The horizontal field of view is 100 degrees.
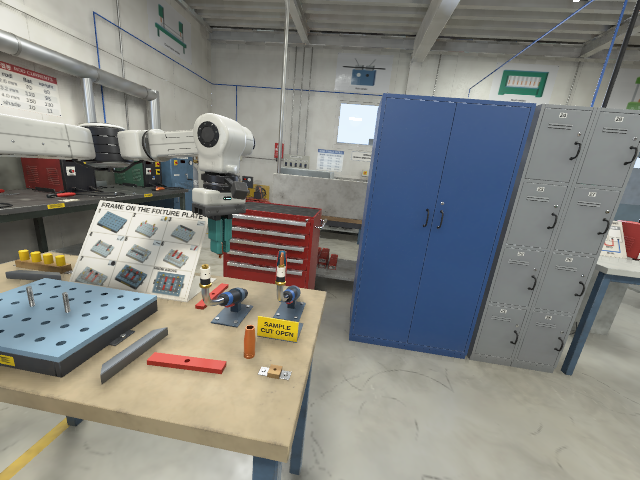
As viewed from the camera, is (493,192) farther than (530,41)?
No

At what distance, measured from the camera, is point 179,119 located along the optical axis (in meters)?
4.51

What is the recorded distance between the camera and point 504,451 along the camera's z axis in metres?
1.38

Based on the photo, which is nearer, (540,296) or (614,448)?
(614,448)

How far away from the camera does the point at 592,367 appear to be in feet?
6.92

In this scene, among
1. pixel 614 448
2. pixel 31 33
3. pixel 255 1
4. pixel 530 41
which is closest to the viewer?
pixel 614 448

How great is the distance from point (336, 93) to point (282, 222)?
4.14 meters

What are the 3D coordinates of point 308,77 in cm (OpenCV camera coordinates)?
(-21.7, -306.0, 504.1)

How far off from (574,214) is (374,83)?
4.25 metres

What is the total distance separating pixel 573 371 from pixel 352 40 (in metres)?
5.47

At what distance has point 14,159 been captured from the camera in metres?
2.39

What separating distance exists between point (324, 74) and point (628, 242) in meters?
4.85

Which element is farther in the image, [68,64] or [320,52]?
[320,52]

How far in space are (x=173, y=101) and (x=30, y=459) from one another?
462.0 centimetres

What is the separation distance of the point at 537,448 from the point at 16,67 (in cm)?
469.6

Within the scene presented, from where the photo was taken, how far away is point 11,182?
2.39 m

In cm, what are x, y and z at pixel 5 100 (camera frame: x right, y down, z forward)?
(-269.5, -119.5, 229.4)

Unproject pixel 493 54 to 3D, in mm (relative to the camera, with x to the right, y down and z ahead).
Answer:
(2910, -3111, 4490)

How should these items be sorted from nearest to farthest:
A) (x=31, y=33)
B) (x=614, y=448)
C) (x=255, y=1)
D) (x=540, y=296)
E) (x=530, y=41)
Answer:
1. (x=614, y=448)
2. (x=540, y=296)
3. (x=31, y=33)
4. (x=255, y=1)
5. (x=530, y=41)

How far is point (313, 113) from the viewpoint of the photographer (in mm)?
5186

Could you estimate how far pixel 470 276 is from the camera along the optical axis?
1889 mm

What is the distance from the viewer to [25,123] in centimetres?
46.5

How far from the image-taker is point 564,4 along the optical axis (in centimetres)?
348.9
